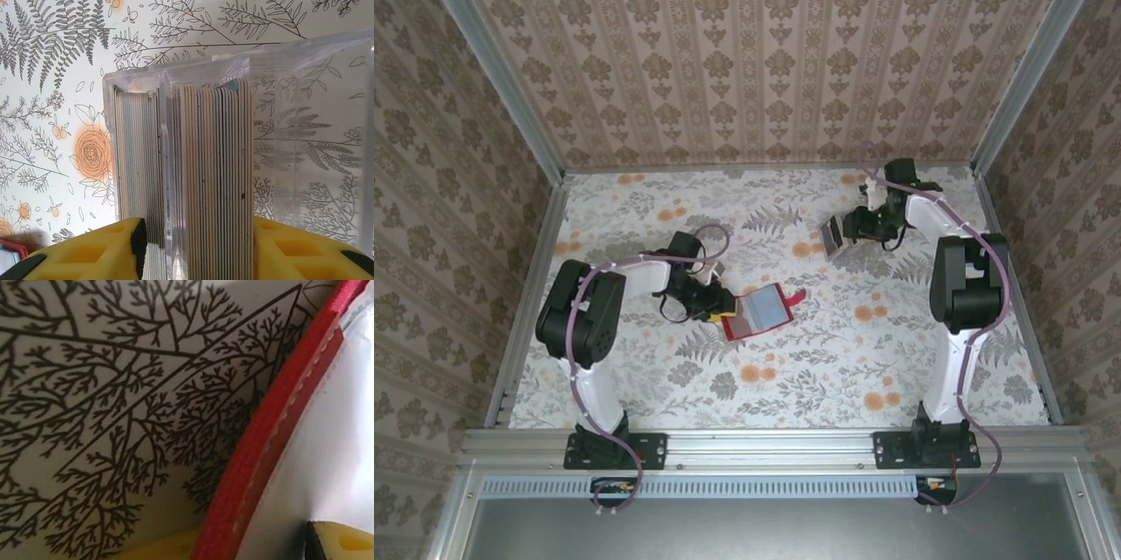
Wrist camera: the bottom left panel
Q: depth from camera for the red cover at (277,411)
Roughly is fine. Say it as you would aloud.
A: Three inches.
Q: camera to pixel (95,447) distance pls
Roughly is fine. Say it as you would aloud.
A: Three inches.
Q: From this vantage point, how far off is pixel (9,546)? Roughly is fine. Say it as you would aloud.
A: Three inches.
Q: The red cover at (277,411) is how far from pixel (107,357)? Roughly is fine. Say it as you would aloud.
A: One inch.
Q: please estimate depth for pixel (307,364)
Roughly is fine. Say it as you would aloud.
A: Three inches.
